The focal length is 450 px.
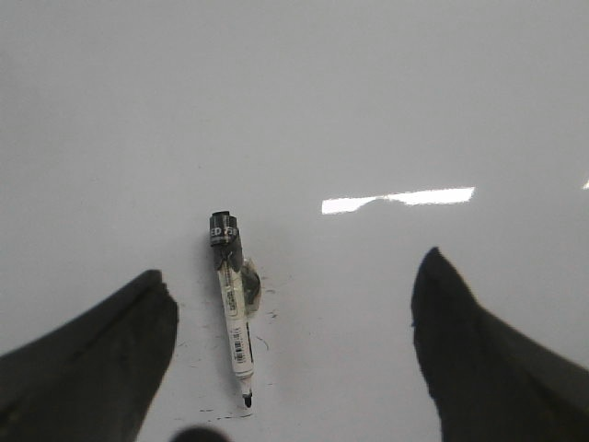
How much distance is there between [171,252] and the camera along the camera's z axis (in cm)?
35.0

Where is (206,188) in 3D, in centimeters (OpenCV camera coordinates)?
(-7.0, -1.0, 35.4)

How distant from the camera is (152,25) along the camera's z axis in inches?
14.31

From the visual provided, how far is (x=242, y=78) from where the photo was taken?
0.36 m

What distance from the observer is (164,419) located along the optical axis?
34.2 centimetres

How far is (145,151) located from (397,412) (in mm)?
277

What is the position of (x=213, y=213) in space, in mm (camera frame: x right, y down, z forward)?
(-60, 9, 329)

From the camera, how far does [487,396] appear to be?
3.38 inches

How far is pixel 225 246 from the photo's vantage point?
320mm

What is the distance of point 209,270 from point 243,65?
0.538 feet

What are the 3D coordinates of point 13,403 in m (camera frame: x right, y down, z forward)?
(-0.039, 0.028, 0.063)

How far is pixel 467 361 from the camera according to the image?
0.09 metres

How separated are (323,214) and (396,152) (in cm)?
7.5

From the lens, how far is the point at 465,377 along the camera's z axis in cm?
9.4

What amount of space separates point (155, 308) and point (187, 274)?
25.0 cm

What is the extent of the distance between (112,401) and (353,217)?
0.914ft

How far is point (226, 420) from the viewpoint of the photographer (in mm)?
342

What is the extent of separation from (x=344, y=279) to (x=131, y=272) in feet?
0.54
